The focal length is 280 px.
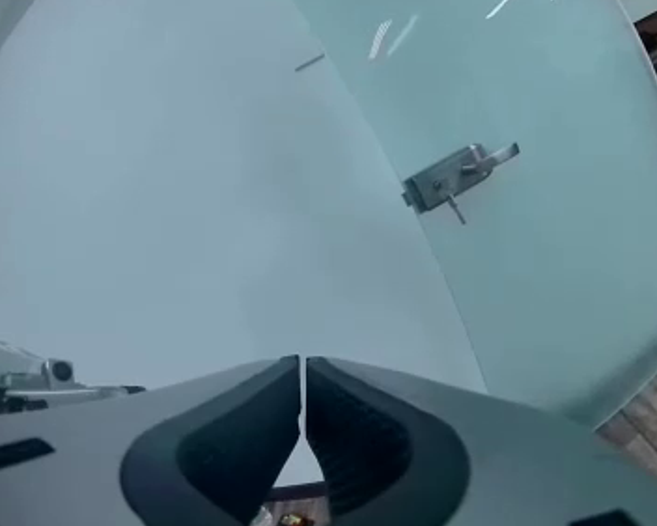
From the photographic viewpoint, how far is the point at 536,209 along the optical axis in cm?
54.5

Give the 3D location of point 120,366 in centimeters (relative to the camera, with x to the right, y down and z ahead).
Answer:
(-73.9, 40.5, 86.0)

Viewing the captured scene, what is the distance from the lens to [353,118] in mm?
627

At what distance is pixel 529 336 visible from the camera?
2.060ft

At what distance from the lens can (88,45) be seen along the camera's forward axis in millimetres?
573

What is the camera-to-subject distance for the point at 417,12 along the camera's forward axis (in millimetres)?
435

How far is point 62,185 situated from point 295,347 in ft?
3.148

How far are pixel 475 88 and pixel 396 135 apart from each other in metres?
0.201

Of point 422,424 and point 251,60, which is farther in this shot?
point 251,60

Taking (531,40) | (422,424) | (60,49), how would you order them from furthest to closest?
1. (60,49)
2. (531,40)
3. (422,424)

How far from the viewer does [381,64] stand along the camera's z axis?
0.466m

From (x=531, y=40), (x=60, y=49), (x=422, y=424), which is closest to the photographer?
(x=422, y=424)

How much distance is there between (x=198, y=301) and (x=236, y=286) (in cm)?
13.2

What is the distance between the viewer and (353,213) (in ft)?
2.258

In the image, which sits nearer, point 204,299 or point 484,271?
point 484,271

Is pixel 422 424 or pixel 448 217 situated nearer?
pixel 422 424

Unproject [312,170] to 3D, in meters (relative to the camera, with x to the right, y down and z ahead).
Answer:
(-0.037, -0.227, 0.665)

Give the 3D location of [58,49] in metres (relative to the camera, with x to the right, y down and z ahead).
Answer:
(-0.989, -0.748, 0.571)

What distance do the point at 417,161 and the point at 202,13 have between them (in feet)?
2.390

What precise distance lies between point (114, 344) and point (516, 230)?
124.1 centimetres

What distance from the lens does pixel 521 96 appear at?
0.477m

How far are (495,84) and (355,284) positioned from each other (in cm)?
56.7

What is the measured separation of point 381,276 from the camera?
0.726 m
